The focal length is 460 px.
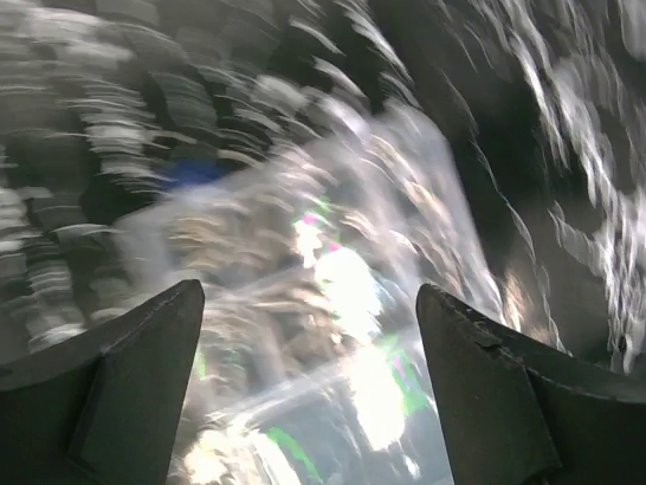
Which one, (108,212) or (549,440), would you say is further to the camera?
(108,212)

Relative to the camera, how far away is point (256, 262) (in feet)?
1.05

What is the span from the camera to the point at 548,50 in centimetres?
36.0

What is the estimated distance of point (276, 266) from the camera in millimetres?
323

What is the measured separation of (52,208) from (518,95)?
0.35m

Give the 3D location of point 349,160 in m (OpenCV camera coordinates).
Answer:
(0.019, -0.059, 0.334)

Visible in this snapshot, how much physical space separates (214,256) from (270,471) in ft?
0.51

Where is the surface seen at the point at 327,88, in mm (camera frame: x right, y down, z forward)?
(3, -112, 333)

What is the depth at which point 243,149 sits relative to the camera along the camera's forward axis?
1.059ft

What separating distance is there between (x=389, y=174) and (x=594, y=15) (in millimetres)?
215

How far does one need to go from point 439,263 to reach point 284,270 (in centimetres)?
11.5

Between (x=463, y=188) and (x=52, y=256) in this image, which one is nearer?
(x=52, y=256)

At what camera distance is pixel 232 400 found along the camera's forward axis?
1.047ft

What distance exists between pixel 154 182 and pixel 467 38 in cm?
25.6

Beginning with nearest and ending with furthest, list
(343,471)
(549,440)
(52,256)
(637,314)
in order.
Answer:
(549,440) < (52,256) < (343,471) < (637,314)

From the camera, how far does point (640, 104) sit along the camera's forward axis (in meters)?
0.37

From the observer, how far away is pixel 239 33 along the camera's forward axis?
0.32m

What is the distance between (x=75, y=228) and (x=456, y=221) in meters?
0.27

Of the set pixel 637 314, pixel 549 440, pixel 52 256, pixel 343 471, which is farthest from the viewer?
pixel 637 314

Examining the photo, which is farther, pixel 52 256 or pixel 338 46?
pixel 338 46

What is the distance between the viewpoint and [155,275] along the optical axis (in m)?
0.31

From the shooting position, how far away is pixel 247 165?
32.3cm

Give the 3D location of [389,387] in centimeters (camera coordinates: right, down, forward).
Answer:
(4.8, 10.5, 33.6)
